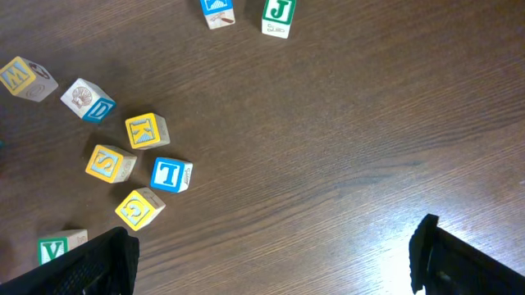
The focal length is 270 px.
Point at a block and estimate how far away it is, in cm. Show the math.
Pixel: (90, 102)
Edge pixels: (77, 114), (100, 88)
Apparent size = sqrt((100 - 77)**2 + (114 - 88)**2) = 35 px
Real size ~ 3.4 cm
Distance from the camera = focal length * real size / apparent size = 270 * 3.4 / 35 = 26.2 cm
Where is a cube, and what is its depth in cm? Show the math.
Pixel: (111, 162)
Edge pixels: (92, 156), (130, 172)
Apparent size = sqrt((130 - 92)**2 + (172 - 156)**2) = 41 px
Real size ~ 4.0 cm
Distance from the camera = focal length * real size / apparent size = 270 * 4.0 / 41 = 26.3 cm
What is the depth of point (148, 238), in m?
0.292
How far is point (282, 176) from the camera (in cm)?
29.4
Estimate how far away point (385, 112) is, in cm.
29.7
